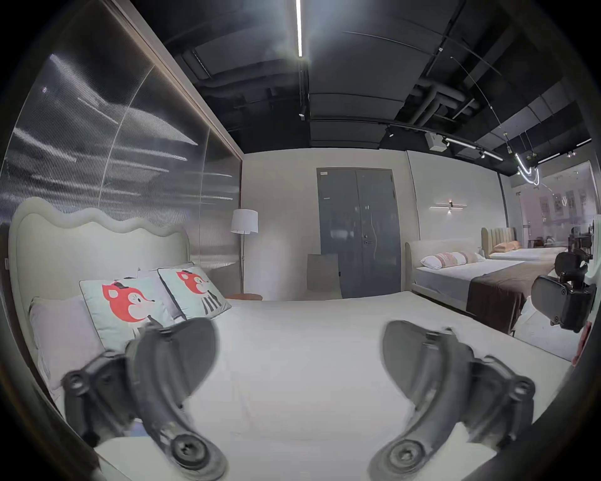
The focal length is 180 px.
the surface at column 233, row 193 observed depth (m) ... 2.8
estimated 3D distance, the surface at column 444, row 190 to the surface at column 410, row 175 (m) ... 0.9
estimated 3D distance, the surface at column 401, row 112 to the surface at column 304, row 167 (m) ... 2.5
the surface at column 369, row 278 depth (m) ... 2.9
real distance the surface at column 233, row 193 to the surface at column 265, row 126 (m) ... 1.7
